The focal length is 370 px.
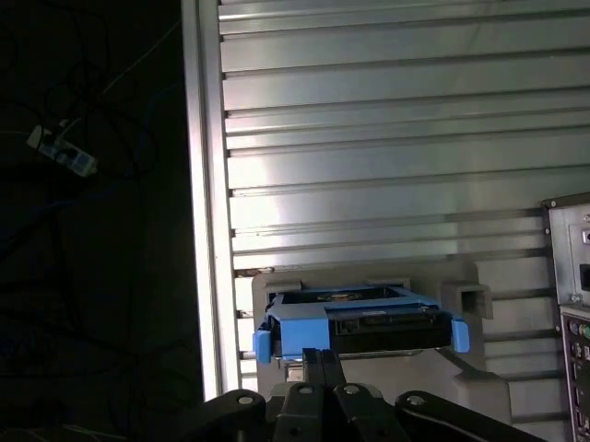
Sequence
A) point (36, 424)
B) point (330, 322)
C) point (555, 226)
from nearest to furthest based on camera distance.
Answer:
point (330, 322) < point (555, 226) < point (36, 424)

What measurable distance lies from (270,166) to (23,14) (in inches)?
55.21

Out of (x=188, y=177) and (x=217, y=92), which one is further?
(x=188, y=177)

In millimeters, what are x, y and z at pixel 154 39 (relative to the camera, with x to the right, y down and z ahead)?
(-481, -639, 1235)

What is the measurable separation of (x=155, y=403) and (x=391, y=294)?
115.2 centimetres

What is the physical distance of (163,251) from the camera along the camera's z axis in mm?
1193

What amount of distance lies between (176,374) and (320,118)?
3.553 ft

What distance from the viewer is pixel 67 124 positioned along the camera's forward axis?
1205mm

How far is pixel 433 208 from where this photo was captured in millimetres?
359

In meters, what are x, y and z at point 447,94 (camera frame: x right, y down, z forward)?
(0.153, -0.133, 0.364)

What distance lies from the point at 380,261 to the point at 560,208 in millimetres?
175

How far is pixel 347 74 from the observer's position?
367 millimetres

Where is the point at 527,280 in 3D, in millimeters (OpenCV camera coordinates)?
(228, 54, 354)

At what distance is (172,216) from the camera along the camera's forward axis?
3.936ft

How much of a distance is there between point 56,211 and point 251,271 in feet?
3.680

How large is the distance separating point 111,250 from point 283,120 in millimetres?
1032

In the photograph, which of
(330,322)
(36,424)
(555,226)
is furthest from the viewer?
(36,424)

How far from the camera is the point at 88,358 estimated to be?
3.856 ft

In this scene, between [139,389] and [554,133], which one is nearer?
[554,133]

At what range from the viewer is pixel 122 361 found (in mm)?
1176

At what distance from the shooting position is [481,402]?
207 mm

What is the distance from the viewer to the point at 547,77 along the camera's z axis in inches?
14.34

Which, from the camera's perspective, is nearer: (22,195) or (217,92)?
(217,92)
